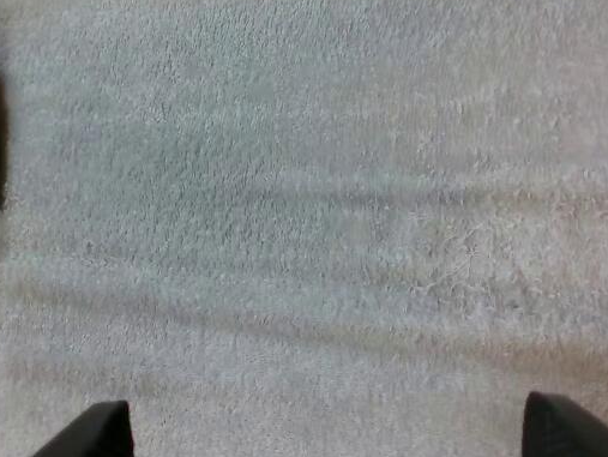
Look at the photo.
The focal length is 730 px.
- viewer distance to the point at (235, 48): 41.3 cm
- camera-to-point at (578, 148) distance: 32.7 cm
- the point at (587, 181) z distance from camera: 32.4 cm
